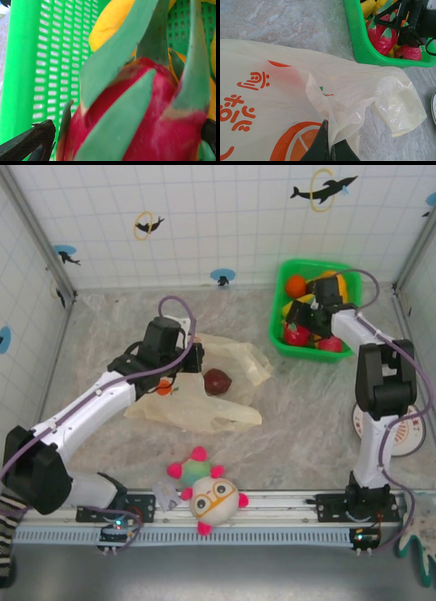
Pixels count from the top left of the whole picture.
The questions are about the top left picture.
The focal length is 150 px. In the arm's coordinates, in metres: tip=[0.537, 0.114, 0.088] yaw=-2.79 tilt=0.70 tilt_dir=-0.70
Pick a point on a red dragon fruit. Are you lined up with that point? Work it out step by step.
Red dragon fruit: pixel (147, 115)
Going straight down, the gripper lands at: (128, 127)
Offset right in the picture ≈ 0.019 m
Offset up in the picture ≈ 0.011 m
Picture right, in the arm's axes = (cos(yaw), sin(yaw)) = (cos(-2.79), sin(-2.79)) = (-0.939, -0.344)
Picture up, in the arm's axes = (-sin(yaw), cos(yaw)) = (0.344, -0.939)
Move = offset right × picture right + offset up × picture up = 0.019 × (-0.939, -0.344) + 0.011 × (0.344, -0.939) = (-0.014, -0.017) m
Target = tip + move = (0.537, 0.114) + (-0.014, -0.017) = (0.523, 0.097) m
Length of the move = √((-0.014)² + (-0.017)²) = 0.022 m
Lined up (within 0.02 m)? 0.022 ≥ 0.02, so no
